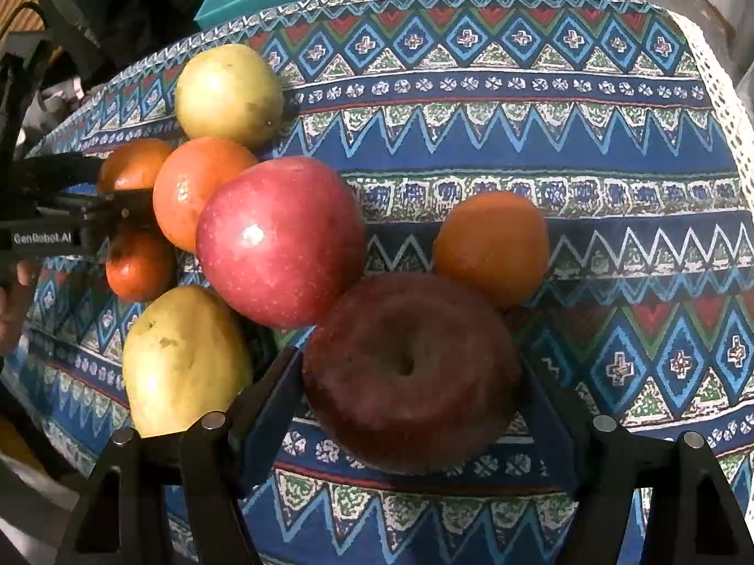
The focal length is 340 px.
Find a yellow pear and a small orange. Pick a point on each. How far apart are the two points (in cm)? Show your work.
Yellow pear: pixel (185, 354), depth ≈ 10.7 cm
Small orange: pixel (491, 242), depth ≈ 11.6 cm
Gap in the image plane ≈ 12.2 cm
Depth gap = 11.6 − 10.7 = 0.9 cm
Distance = √(gap in the image plane² + depth gap²) = √(12.2² + 0.9²) = 12.2 cm
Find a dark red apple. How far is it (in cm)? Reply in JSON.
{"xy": [411, 369], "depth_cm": 9.5}
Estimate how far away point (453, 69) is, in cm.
18.7
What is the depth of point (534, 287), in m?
0.118
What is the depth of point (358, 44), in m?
0.200
